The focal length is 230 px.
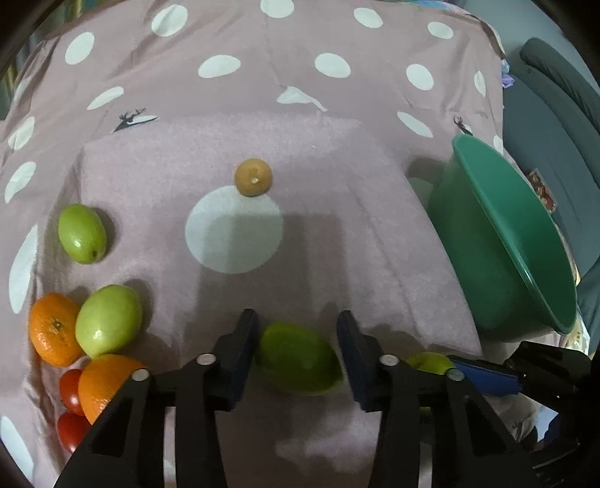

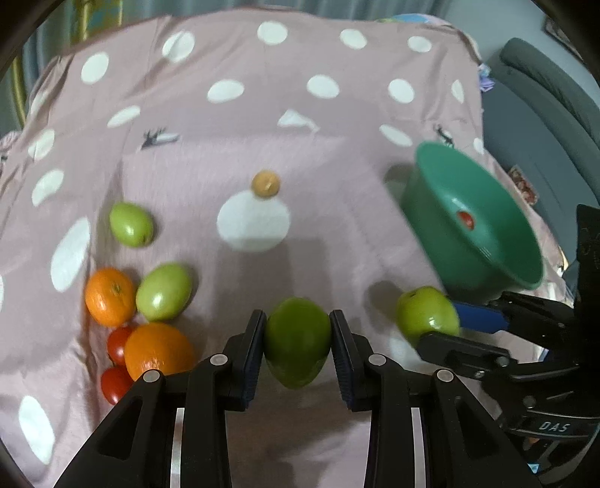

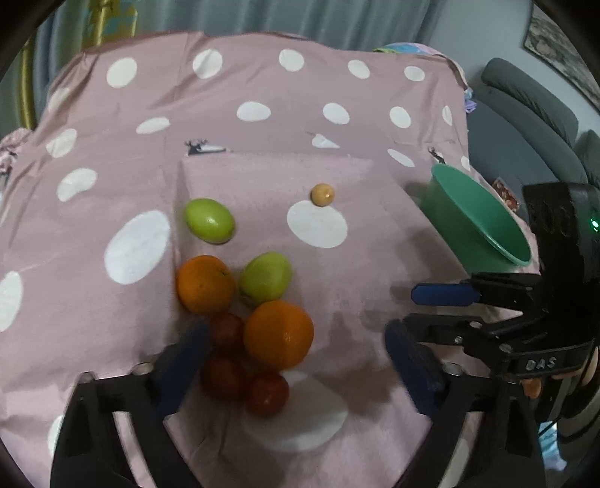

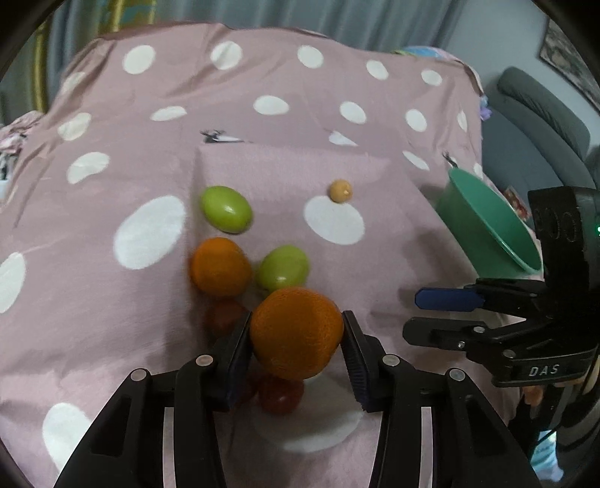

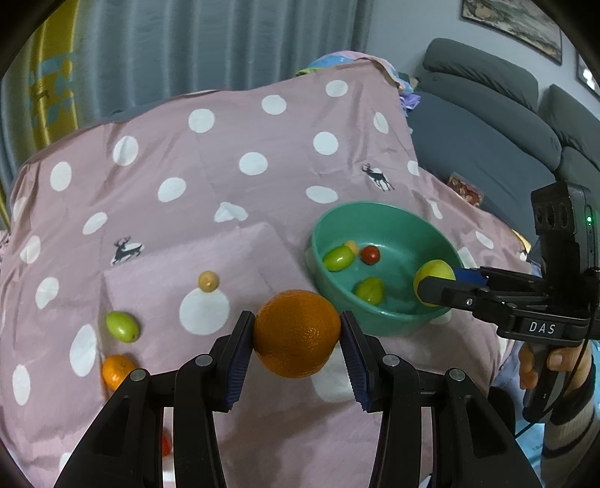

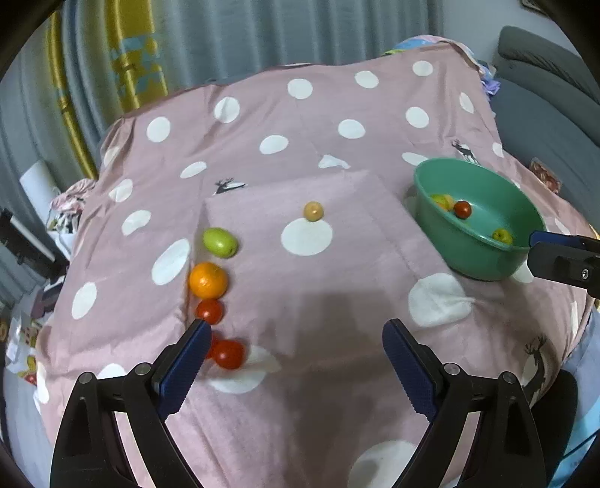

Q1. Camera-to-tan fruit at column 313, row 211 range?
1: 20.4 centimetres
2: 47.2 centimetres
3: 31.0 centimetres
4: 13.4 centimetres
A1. 3

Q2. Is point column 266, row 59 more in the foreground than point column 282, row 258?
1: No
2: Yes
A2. 1

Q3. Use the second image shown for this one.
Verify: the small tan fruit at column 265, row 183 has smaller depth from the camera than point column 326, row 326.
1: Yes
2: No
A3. 2

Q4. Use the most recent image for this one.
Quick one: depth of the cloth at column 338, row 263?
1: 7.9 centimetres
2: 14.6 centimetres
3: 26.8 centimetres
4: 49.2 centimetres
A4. 3

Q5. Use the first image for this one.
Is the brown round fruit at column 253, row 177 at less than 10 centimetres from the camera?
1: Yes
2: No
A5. 2

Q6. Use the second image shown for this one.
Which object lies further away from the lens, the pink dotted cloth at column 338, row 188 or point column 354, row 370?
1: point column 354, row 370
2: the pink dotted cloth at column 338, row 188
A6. 2

